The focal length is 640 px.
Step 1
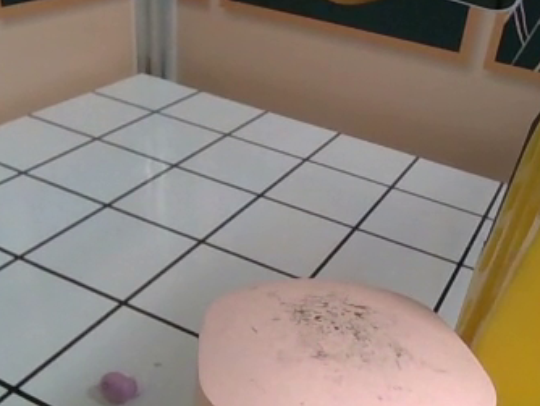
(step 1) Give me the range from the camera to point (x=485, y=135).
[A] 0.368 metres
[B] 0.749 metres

[B]

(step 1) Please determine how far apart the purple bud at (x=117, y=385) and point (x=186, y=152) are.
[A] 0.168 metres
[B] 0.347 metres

[B]

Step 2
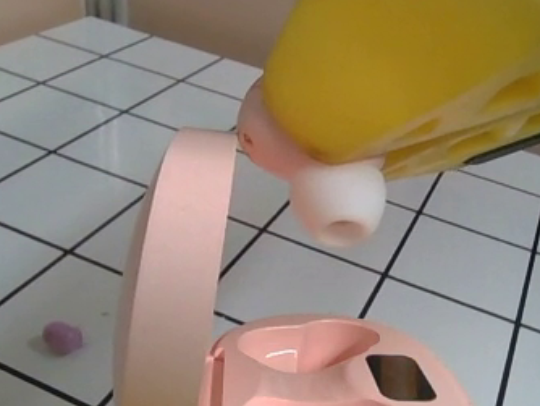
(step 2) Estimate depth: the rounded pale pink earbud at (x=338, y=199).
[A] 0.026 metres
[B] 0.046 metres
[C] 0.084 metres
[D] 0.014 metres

[C]

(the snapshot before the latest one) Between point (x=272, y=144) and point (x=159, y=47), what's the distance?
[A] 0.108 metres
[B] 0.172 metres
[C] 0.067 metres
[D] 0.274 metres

[D]

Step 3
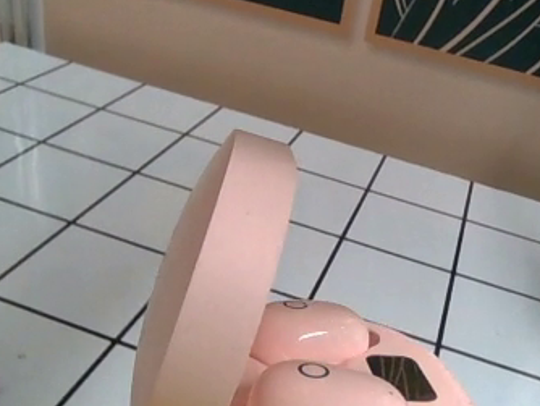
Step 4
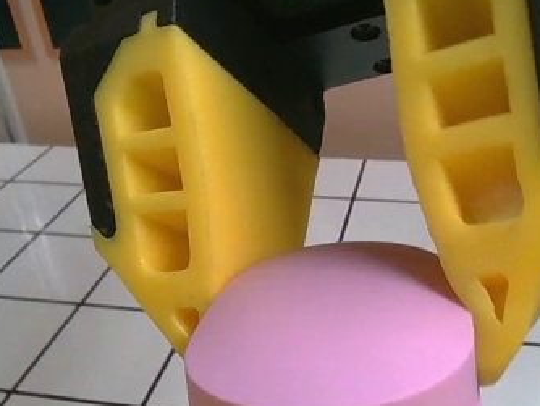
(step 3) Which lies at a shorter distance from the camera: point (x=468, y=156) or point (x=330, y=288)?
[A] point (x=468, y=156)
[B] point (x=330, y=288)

[B]

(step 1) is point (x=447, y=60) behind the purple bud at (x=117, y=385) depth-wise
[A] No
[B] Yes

[B]

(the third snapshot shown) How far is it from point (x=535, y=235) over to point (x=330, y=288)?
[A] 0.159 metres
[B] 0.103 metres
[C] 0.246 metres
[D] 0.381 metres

[C]

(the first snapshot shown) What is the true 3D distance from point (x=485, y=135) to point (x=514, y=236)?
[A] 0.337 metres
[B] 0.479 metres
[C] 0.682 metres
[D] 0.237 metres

[C]

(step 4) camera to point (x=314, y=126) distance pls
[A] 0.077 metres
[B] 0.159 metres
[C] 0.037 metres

[B]

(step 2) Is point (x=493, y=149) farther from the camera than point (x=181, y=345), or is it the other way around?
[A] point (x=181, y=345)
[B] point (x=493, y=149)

[B]

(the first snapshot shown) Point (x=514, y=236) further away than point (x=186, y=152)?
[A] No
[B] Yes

[A]

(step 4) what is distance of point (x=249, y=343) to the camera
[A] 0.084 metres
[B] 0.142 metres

[A]

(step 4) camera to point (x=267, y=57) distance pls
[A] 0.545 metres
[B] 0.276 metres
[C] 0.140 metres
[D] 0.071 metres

[C]

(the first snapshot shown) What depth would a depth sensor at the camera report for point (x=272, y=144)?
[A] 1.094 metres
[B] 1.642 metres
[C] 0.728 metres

[C]

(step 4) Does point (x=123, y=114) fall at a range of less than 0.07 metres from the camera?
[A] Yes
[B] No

[B]

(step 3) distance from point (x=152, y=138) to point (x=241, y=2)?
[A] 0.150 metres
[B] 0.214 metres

[B]

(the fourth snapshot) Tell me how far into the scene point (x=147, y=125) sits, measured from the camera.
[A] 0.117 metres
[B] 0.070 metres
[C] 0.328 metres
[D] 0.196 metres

[A]

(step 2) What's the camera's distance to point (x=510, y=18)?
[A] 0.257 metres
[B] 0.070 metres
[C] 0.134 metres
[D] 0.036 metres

[B]

